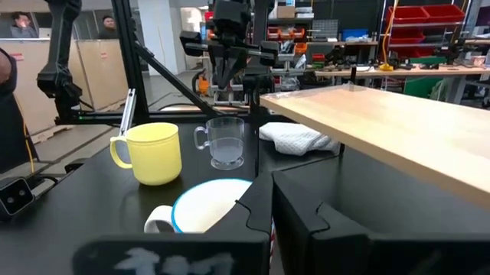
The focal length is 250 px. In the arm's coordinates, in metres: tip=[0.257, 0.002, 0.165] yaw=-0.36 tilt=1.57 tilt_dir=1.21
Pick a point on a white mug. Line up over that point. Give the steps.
White mug: at (207, 208)
Going straight down, the gripper lands: below the image
Error right in the image ≈ -0.048 m
Error up in the image ≈ 0.090 m
Image right, in the arm's axes = (cos(yaw), sin(yaw)) = (cos(-0.36), sin(-0.36)) = (0.936, -0.352)
Image up, in the arm's axes = (-sin(yaw), cos(yaw)) = (0.352, 0.936)
Move = error right * image right + error up * image up = -0.048 * (0.936, -0.352) + 0.090 * (0.352, 0.936) = (-0.013, 0.101) m
Goal = tip + move = (0.257, 0.002) + (-0.013, 0.101) = (0.244, 0.103) m
Distance to move = sqrt((-0.013)^2 + 0.101^2) = 0.102 m
Already lined up (within 0.02 m)? 0.102 >= 0.02, so no
